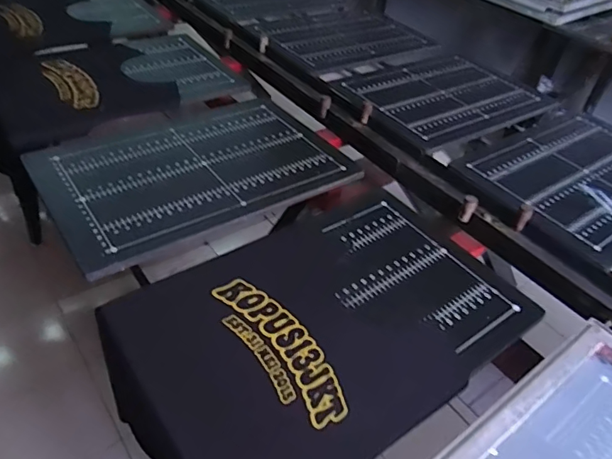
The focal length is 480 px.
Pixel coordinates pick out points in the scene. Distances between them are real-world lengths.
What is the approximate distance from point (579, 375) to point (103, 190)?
85.6 centimetres

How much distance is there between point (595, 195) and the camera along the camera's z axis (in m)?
1.08

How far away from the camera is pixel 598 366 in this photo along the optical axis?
73.2 cm

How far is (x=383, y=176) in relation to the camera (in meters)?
1.25

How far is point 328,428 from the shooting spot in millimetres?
623

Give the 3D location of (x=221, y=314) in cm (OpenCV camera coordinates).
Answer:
(-12.8, 12.9, 73.4)

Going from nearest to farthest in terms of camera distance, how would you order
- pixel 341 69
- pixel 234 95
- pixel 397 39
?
pixel 234 95, pixel 341 69, pixel 397 39

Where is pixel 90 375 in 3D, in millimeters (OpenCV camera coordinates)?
(-734, 497, 1645)

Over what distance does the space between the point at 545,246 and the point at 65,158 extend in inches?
37.88

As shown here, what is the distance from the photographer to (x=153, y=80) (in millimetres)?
1223

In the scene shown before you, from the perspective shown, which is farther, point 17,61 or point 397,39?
point 397,39

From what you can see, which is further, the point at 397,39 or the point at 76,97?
the point at 397,39

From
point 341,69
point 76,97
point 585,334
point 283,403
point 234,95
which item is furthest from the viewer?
point 341,69

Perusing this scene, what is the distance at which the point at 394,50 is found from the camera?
1555 millimetres

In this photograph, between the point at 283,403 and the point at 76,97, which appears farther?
the point at 76,97

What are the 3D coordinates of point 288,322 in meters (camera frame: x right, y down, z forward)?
(-0.026, 0.142, 0.736)

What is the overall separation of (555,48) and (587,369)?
6.453 feet

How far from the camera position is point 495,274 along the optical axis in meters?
0.88

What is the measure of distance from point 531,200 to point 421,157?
0.25 m

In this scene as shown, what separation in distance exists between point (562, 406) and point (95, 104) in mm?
1102

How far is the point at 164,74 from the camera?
1.25 meters

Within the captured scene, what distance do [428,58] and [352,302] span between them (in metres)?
1.06

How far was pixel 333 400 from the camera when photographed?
649 mm
